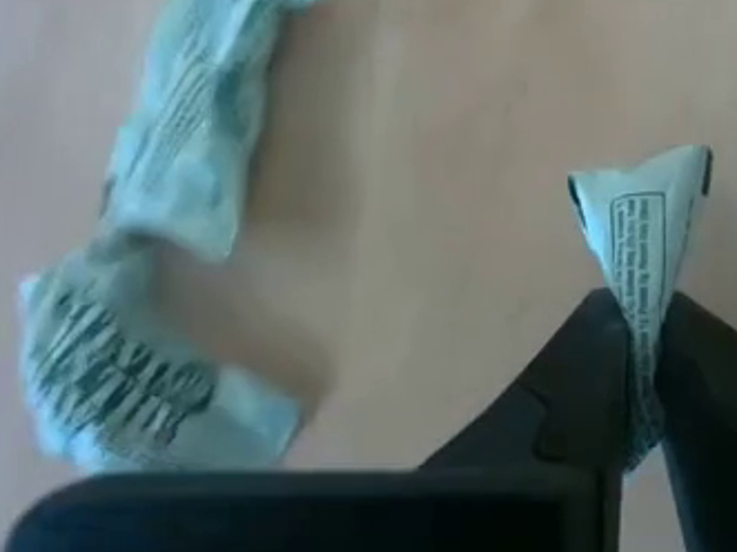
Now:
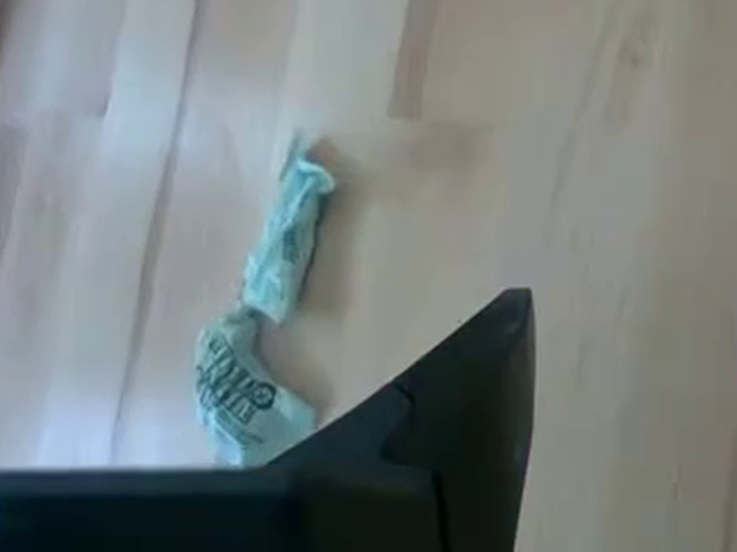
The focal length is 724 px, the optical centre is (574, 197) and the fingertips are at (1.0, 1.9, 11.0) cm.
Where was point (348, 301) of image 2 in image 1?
[346, 201]
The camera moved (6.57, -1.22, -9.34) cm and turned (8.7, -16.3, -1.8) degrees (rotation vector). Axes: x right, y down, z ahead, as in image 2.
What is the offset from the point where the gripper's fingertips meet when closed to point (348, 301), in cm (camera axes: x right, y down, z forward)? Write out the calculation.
Match in image 1: (346, 201)
Lens distortion: small
Corrected for the turn = (346, 201) rotated by (-8.7, 16.3, 1.8) degrees = (556, 306)
Shift in x = 556 − 348 = 208 px
Pixels from centre = 556 − 574 = -18 px
Depth = (focal length × move right − pixels from centre × move ahead) / shift = (724 × 6.57 − (-18) × (-9.34)) / 208 = (4756.68 − 168.12) / 208 = 4588.56 / 208 = 22.1 cm
Right of the camera = (x − centre x) × depth / focal length = (348 − 574) × 22.1 / 724 = -6.9 cm
Down from the camera = (y − centre y) × depth / focal length = (301 − 197) × 22.1 / 724 = 3.2 cm
Offset = (right, down, depth) − fingertips = (-6.9, 3.2, 22.1) − (1.0, 1.9, 11.0) = (-7.9, 1.3, 11.1) cm
If I closed now, would that point be between the fingertips? no
